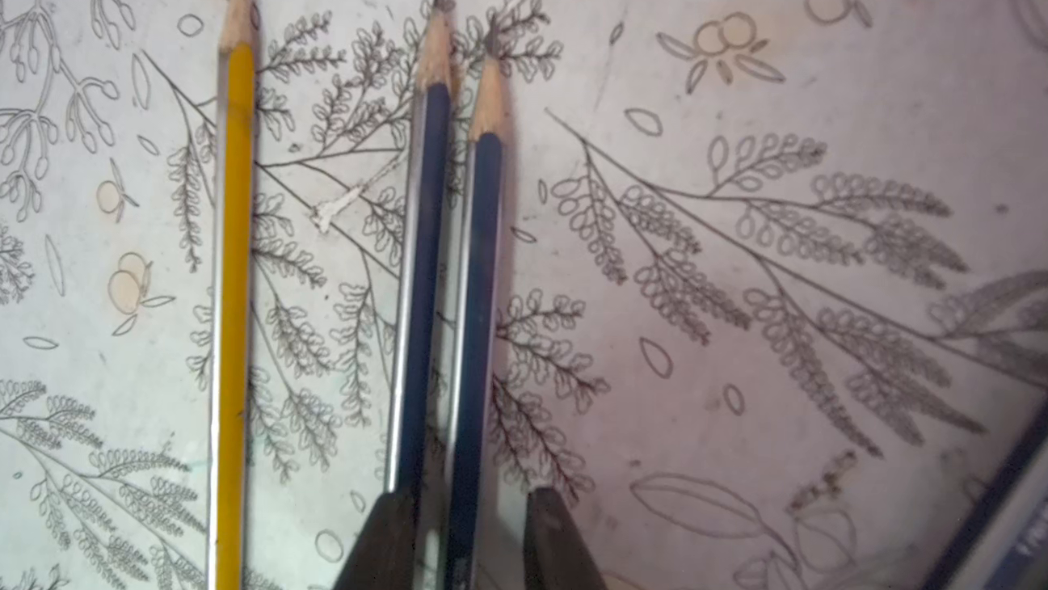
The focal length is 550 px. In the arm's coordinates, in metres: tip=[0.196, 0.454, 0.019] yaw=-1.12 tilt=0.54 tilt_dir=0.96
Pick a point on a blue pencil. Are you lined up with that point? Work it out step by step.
Blue pencil: pixel (478, 289)
Where the gripper would land: (473, 518)
Error right in the image ≈ 0.001 m
Error up in the image ≈ 0.039 m
Image right, in the arm's axes = (cos(yaw), sin(yaw)) = (cos(-1.12), sin(-1.12)) = (0.436, -0.900)
Image up, in the arm's axes = (-sin(yaw), cos(yaw)) = (0.900, 0.436)
Move = error right · image right + error up · image up = 0.001 · (0.436, -0.900) + 0.039 · (0.900, 0.436) = (0.036, 0.016) m
Target = tip + move = (0.196, 0.454) + (0.036, 0.016) = (0.232, 0.470) m
Distance to move = √(0.036² + 0.016²) = 0.039 m
Lined up (within 0.02 m)? 0.039 ≥ 0.02, so no
